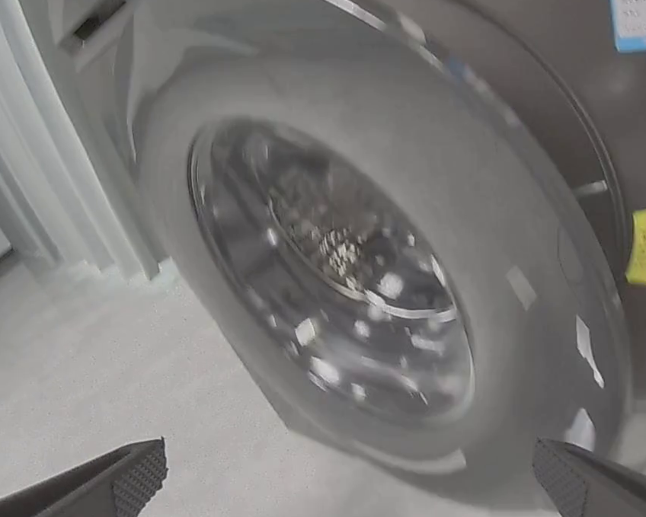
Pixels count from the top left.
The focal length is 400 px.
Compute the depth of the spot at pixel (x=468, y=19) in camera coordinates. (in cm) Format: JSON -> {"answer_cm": 20}
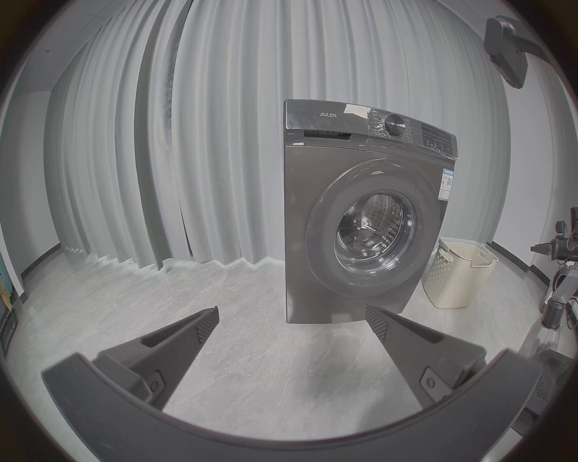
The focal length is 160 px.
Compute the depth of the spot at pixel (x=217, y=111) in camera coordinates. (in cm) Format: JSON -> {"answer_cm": 75}
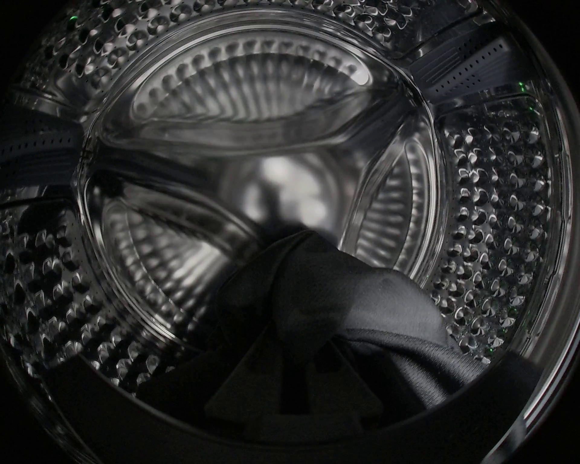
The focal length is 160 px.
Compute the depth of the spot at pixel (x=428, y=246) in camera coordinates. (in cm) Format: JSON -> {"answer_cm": 21}
